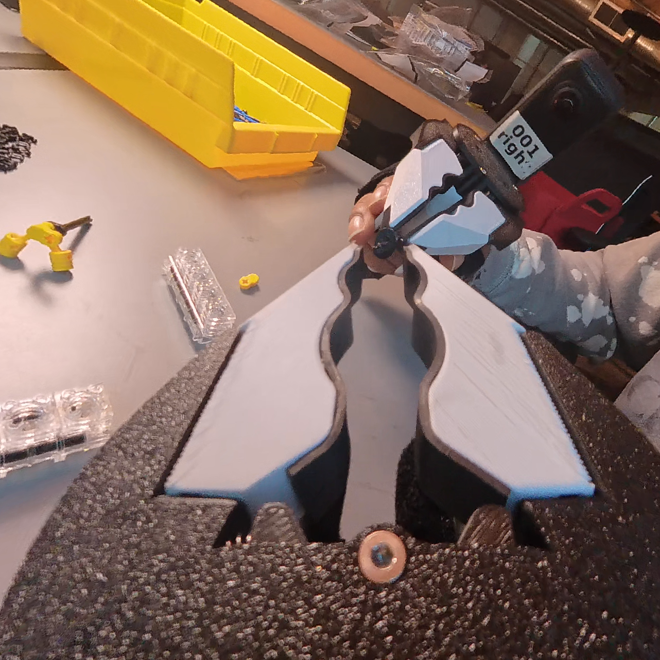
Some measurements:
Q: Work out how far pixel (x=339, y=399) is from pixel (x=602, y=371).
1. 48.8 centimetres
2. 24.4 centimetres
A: 1. 48.8 centimetres
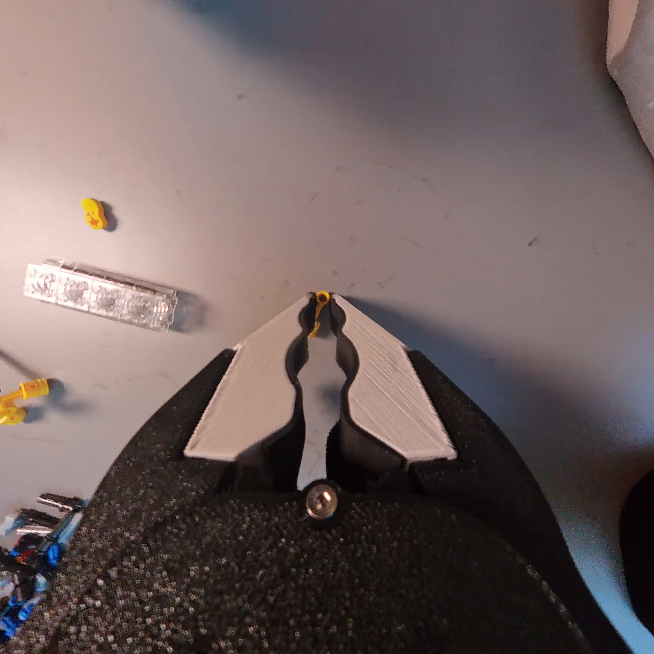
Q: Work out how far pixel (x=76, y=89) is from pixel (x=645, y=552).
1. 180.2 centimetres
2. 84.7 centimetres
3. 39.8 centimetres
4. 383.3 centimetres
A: 3. 39.8 centimetres
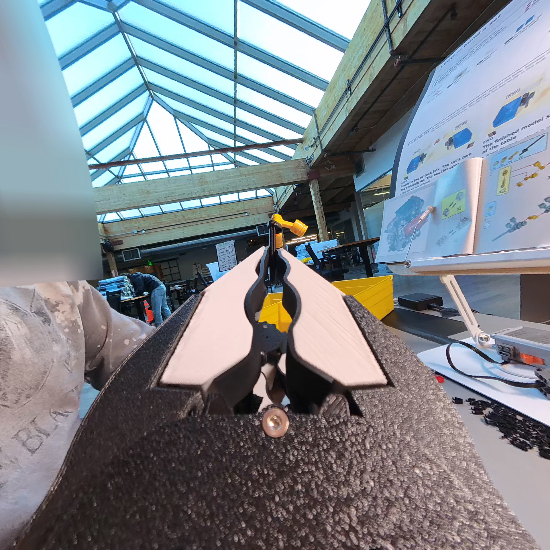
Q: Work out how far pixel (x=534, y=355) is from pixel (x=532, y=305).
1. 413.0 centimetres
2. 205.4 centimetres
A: 2. 205.4 centimetres
